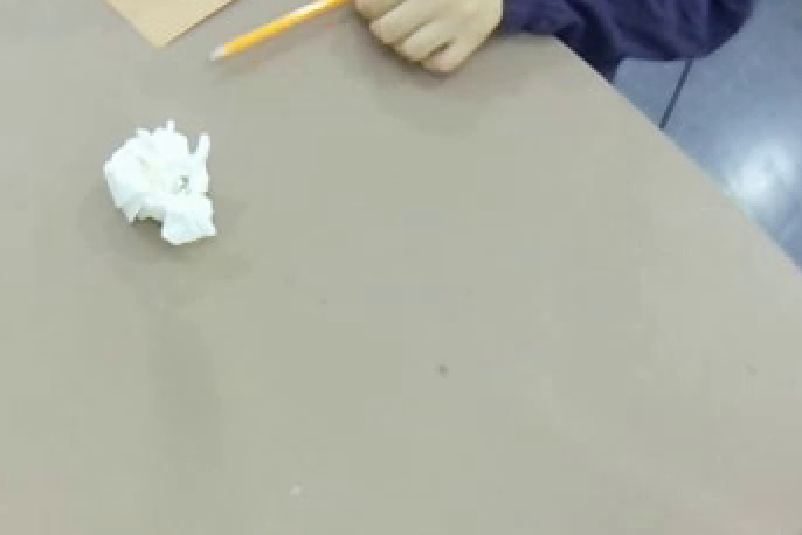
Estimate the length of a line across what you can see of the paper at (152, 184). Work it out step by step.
Real span: about 6.3 cm
Endpoints: (109, 187), (209, 181)
Span in pixels = sqrt((209 - 109)^2 + (187 - 181)^2) = 100 px
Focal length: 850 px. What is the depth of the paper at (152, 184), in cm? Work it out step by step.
Distance = focal length * real span / span in pixels = 850 * 6.3 / 100 = 53.5 cm
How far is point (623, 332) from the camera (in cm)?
51.9
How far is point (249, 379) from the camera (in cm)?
49.4
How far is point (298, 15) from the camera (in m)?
0.563
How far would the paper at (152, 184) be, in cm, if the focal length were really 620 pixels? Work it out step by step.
Distance = focal length * real span / span in pixels = 620 * 6.3 / 100 = 39.1 cm
